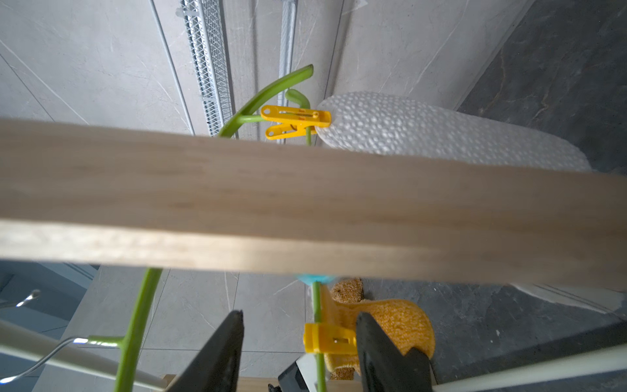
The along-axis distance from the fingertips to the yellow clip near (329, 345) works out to 1.8 cm.
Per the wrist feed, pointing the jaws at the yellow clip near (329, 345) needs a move down.
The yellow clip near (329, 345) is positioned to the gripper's right.
